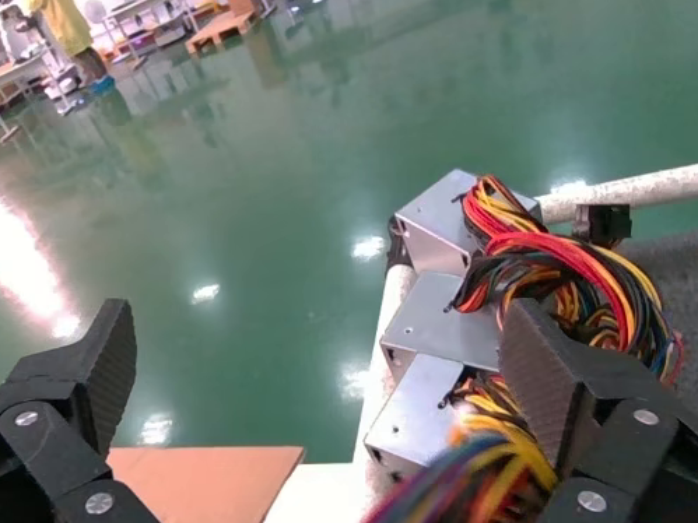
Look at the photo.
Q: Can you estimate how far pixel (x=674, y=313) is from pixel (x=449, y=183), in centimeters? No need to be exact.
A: approx. 20 cm
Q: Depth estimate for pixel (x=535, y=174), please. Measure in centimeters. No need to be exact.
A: approx. 254 cm
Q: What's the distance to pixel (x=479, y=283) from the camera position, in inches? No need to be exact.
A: approx. 14 in
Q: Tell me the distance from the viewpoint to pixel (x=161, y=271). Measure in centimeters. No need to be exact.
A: approx. 281 cm
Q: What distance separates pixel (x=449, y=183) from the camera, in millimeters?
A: approx. 475 mm
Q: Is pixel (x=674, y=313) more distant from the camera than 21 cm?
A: yes
